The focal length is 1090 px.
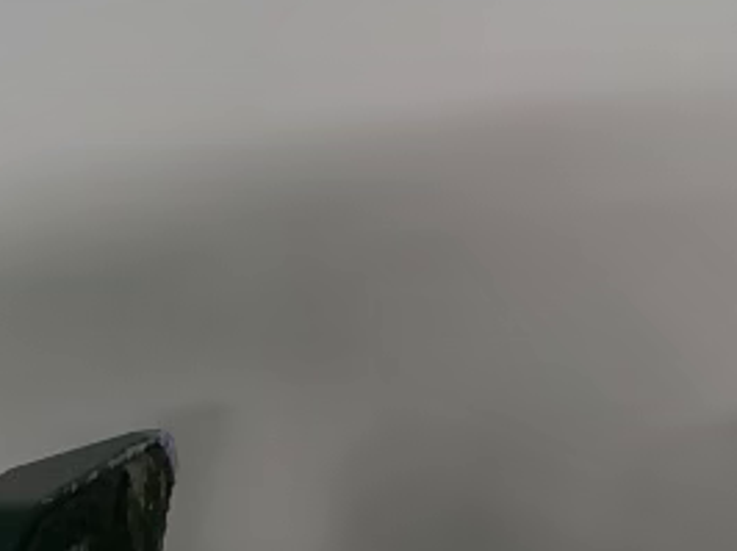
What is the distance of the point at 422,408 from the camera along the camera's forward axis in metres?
0.12

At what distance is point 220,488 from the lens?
0.12 meters

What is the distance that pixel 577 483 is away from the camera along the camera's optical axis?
0.381 ft

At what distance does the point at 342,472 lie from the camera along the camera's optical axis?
0.12 m

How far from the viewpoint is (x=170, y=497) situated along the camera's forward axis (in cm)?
11.2

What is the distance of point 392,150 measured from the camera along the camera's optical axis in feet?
0.47

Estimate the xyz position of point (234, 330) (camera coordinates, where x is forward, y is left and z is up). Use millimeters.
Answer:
(128, 15, -7)

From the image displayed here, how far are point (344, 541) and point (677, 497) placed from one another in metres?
0.04

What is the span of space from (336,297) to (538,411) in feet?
0.09

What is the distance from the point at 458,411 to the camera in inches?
4.78

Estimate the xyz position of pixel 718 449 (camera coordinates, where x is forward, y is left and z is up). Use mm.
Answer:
(117, -39, -19)

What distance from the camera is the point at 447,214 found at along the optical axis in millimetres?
136

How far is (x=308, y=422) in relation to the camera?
122 mm

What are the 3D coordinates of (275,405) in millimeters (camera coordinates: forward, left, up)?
(123, 10, -15)
